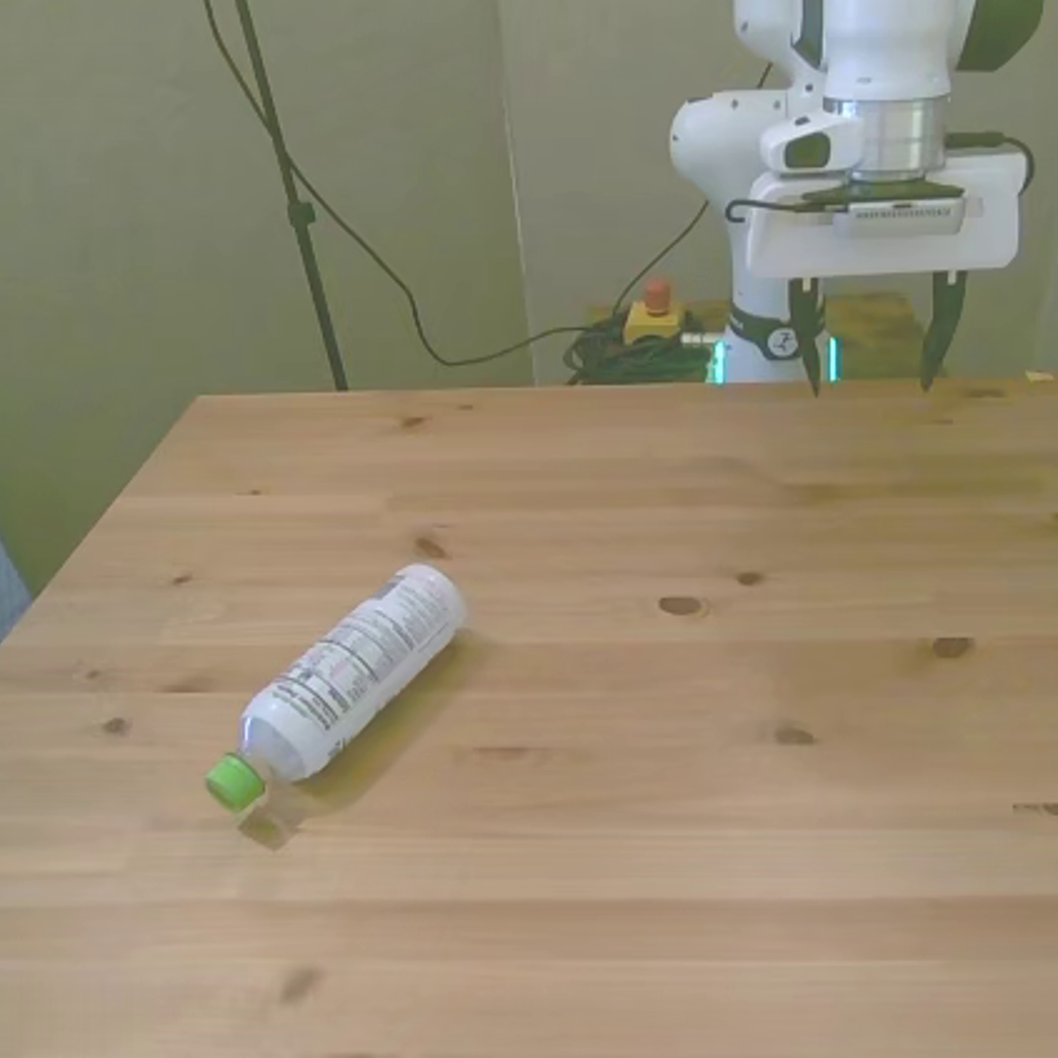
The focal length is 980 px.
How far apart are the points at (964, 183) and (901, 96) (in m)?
0.087
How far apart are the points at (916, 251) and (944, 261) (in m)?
0.022
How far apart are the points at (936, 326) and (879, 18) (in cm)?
22.8
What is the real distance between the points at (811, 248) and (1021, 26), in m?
0.216
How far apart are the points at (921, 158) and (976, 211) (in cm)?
6.9
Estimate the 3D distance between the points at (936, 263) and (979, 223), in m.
0.039
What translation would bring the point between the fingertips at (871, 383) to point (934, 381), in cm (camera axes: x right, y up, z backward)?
4.5, 0.1, 1.4
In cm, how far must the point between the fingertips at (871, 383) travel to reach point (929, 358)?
4.8
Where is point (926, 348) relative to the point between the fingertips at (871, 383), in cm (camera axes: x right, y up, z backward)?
3.9, 2.6, 1.5
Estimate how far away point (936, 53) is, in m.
0.632
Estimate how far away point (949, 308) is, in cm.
73.2
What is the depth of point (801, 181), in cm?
67.7
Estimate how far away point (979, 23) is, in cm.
69.2
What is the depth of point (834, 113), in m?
0.663
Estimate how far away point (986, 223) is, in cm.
69.6
